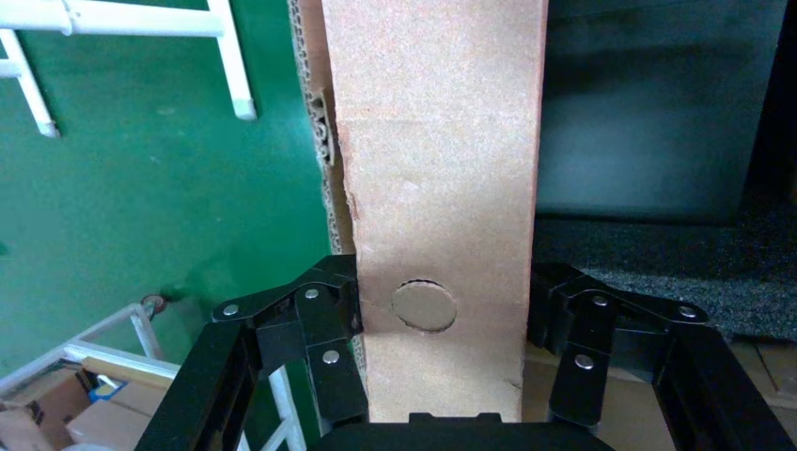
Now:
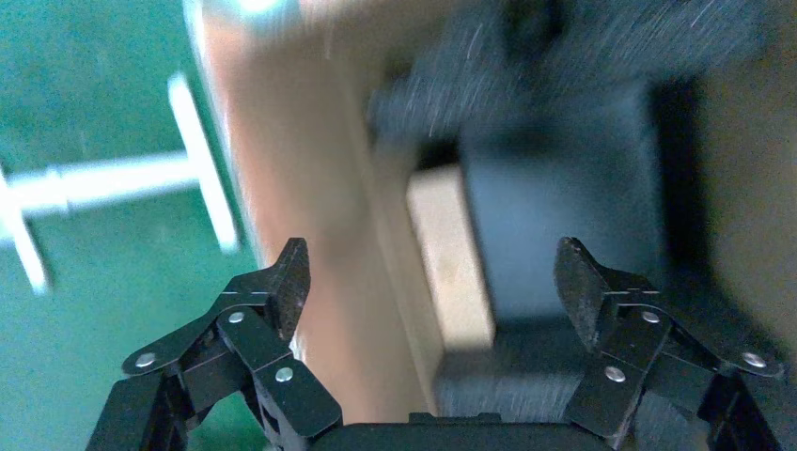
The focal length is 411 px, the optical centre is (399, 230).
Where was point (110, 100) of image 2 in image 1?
out of view
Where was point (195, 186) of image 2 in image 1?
[213, 40]
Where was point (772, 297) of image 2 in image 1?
out of view
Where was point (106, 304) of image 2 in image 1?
[114, 159]
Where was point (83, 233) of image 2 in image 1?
[90, 78]
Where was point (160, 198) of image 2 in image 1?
[173, 49]
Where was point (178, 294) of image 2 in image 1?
[187, 158]
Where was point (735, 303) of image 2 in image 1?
out of view
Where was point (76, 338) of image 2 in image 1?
[84, 189]
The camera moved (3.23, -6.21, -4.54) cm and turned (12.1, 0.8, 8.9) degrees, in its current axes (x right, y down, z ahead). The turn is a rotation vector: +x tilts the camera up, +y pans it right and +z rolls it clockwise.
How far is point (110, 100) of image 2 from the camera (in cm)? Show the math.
Same point in image 1: out of view, so can't triangulate
Estimated depth ≈ 126.0 cm
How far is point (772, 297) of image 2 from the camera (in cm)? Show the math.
Same point in image 1: out of view, so can't triangulate
Estimated depth ≈ 31.8 cm
